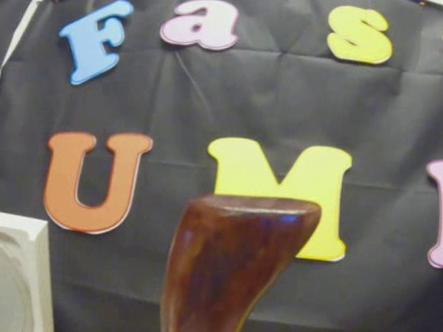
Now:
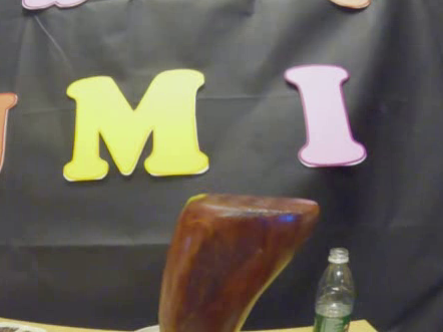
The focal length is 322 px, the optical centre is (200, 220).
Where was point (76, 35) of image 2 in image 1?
[221, 85]
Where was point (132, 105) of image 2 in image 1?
[278, 178]
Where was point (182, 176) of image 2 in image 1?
[319, 261]
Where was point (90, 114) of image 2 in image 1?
[232, 179]
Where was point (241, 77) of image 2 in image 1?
[386, 165]
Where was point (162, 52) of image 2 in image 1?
[312, 124]
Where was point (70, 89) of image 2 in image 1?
[212, 146]
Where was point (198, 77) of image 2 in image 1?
[346, 159]
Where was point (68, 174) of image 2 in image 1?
hidden
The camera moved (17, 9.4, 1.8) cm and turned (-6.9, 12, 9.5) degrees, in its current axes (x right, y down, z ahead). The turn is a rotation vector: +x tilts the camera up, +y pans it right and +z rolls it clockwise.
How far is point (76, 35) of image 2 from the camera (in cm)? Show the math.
Same point in image 1: (221, 85)
Lens distortion: too large to triangulate
Depth: about 67.6 cm
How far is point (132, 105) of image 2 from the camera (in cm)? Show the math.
Same point in image 1: (278, 178)
Lens distortion: too large to triangulate
Depth: about 70.9 cm
